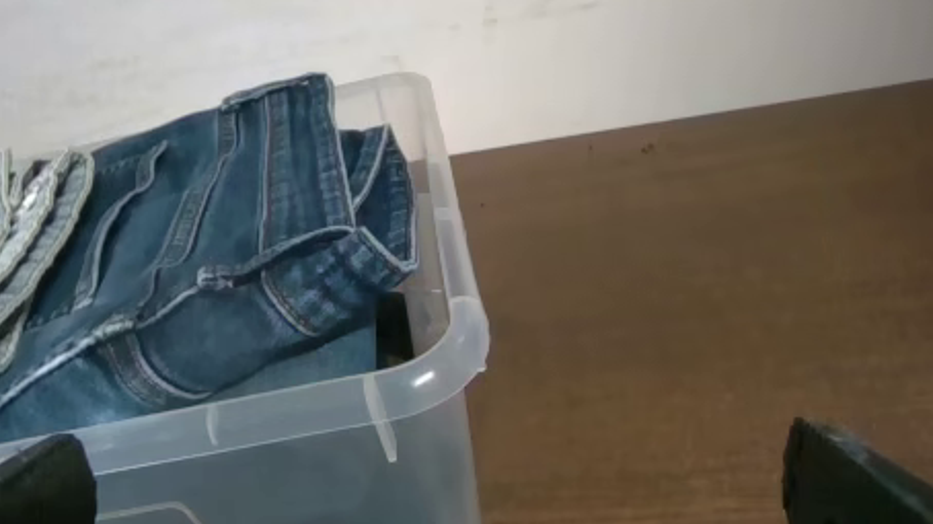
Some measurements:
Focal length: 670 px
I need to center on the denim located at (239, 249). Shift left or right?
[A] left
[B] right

A

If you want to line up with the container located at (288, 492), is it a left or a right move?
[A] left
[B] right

A

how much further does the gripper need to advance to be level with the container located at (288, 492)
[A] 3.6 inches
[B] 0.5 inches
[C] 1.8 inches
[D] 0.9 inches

A

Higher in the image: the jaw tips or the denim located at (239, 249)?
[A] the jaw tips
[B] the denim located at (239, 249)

B

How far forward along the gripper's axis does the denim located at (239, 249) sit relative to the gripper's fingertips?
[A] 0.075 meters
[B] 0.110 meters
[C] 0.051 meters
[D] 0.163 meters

D

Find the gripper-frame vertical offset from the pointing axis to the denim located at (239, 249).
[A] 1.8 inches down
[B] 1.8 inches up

A

